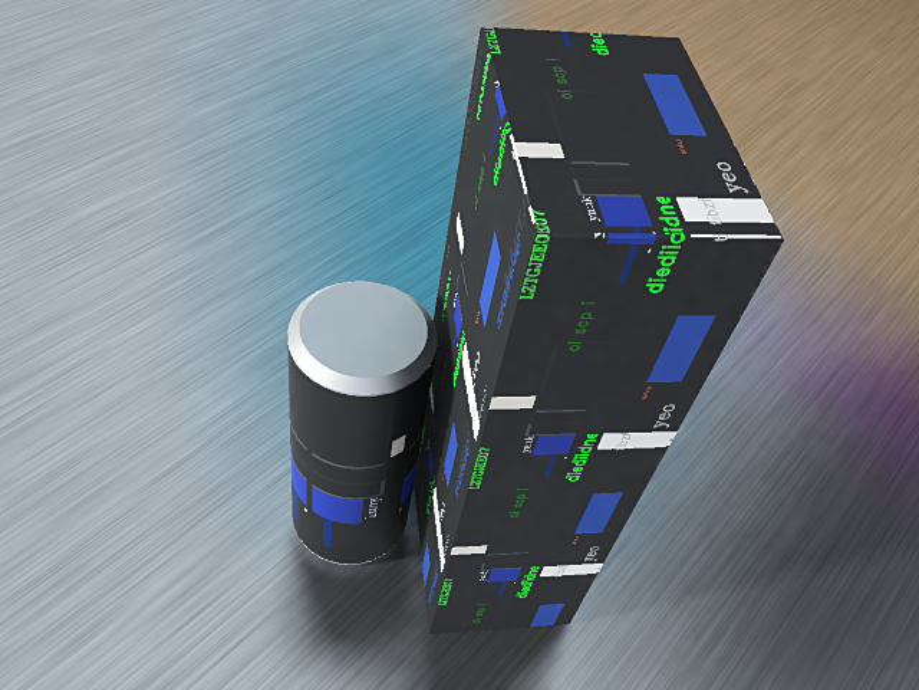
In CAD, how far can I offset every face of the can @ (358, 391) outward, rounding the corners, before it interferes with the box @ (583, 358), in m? Approx. 0.005 m.
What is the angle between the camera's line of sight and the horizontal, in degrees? Approx. 49°.
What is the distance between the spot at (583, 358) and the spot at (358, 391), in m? Approx. 0.088 m.
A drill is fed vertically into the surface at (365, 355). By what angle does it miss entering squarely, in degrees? Approx. 0°.
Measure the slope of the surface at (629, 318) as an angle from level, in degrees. Approx. 90°.
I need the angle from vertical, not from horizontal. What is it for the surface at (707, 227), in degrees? Approx. 89°.
